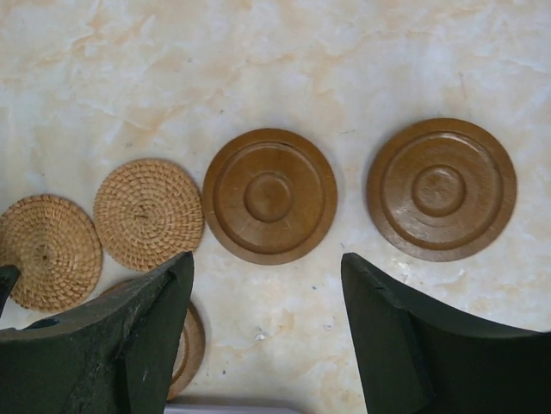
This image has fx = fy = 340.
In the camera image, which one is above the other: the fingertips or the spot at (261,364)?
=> In the camera image, the fingertips are above the spot at (261,364).
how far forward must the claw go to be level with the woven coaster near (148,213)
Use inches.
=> 4.0 in forward.
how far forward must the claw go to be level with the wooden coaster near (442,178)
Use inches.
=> 4.1 in forward.
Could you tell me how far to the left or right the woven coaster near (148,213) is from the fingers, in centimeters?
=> It's 10.4 cm left.
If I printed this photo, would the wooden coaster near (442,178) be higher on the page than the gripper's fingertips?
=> Yes.
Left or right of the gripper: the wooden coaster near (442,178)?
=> That's right.
